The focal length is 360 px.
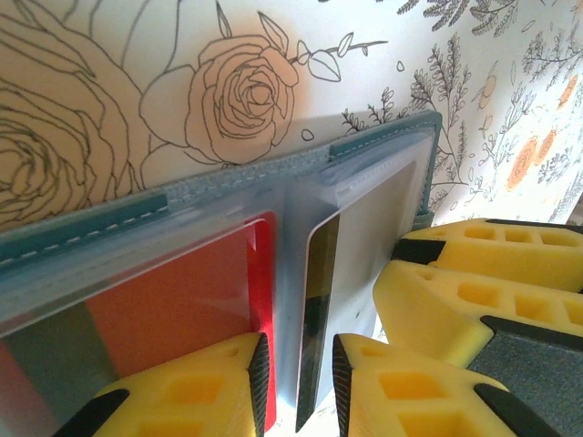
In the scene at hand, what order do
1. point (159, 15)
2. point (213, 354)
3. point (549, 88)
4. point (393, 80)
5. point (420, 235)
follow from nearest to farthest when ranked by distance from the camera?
1. point (159, 15)
2. point (213, 354)
3. point (393, 80)
4. point (420, 235)
5. point (549, 88)

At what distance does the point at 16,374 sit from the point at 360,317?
98 mm

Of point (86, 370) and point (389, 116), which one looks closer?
point (86, 370)

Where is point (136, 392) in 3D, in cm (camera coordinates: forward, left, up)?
(6.2, 2.8, -3.0)

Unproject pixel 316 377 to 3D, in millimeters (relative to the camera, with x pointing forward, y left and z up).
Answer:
(114, -7, -51)

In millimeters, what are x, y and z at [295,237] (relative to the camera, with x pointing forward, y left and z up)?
(82, 0, -4)

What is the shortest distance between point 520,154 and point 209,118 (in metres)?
0.216

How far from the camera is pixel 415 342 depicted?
0.098m

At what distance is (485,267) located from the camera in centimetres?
11.8

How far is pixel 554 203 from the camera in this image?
1.227 feet

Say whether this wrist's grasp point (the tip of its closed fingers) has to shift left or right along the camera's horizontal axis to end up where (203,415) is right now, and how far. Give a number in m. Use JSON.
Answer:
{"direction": "left", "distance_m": 0.016}

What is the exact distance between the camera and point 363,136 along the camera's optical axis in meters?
0.100

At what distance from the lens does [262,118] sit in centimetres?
7.7

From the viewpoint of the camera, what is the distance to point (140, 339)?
67mm

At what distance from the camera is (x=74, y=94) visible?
0.171 feet

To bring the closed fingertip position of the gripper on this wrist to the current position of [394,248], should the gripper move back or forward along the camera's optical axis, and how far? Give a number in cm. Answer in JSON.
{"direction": "forward", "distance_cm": 3.5}

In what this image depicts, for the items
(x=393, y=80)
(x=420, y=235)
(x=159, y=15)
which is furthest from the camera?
(x=420, y=235)

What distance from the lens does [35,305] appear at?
52mm

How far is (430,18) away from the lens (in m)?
0.101

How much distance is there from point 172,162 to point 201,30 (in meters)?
0.024

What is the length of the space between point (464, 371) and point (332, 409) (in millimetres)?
139

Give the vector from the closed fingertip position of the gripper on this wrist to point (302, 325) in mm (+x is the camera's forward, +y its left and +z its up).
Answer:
(1, 0, 6)

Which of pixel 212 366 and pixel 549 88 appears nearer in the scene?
pixel 212 366

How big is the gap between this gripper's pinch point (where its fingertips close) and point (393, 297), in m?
0.034

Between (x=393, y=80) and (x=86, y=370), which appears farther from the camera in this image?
(x=393, y=80)

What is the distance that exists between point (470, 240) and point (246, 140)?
0.085 meters

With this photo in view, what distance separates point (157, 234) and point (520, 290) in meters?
0.090
